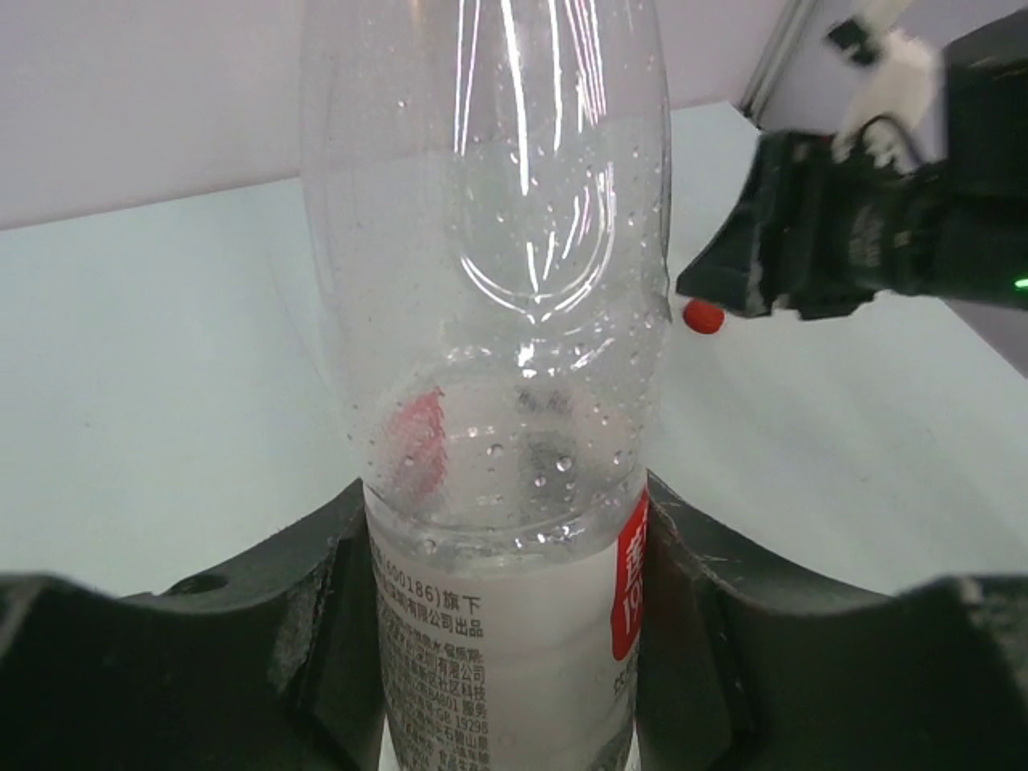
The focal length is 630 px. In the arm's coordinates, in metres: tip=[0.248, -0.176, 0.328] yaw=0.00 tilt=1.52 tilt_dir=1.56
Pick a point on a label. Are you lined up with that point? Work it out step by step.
Label: at (508, 670)
Where the gripper would land if lowered straight down: (446, 708)
Error right in the picture ≈ -0.006 m (as if seen from straight overhead; perspective puts the point's pixel right of the landing spot)
Error up in the picture ≈ -0.054 m (as if seen from straight overhead; perspective puts the point's pixel above the landing spot)
Picture right, in the arm's axes = (cos(yaw), sin(yaw)) = (cos(0.00), sin(0.00)) = (1.000, 0.000)
Picture up, in the arm's axes = (-sin(yaw), cos(yaw)) = (0.000, 1.000)
Move = error right * picture right + error up * picture up = -0.006 * (1.000, 0.000) + (-0.054) * (0.000, 1.000) = (-0.006, -0.054) m
New position = tip + move = (0.248, -0.176) + (-0.006, -0.054) = (0.242, -0.230) m
Length of the move = sqrt((-0.006)^2 + (-0.054)^2) = 0.054 m
Lined up (within 0.02 m)? 0.054 >= 0.02, so no
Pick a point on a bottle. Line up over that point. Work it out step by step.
Bottle: at (522, 617)
Where the gripper would land if lowered straight down: (446, 708)
Error right in the picture ≈ -0.004 m
Error up in the picture ≈ -0.049 m (as if seen from straight overhead; perspective puts the point's pixel above the landing spot)
Picture right, in the arm's axes = (cos(yaw), sin(yaw)) = (cos(0.00), sin(0.00)) = (1.000, 0.000)
Picture up, in the arm's axes = (-sin(yaw), cos(yaw)) = (0.000, 1.000)
Move = error right * picture right + error up * picture up = -0.004 * (1.000, 0.000) + (-0.049) * (0.000, 1.000) = (-0.004, -0.049) m
New position = tip + move = (0.248, -0.176) + (-0.004, -0.049) = (0.244, -0.225) m
Length of the move = sqrt((-0.004)^2 + (-0.049)^2) = 0.049 m
Lined up already (within 0.02 m)? 0.049 >= 0.02, so no
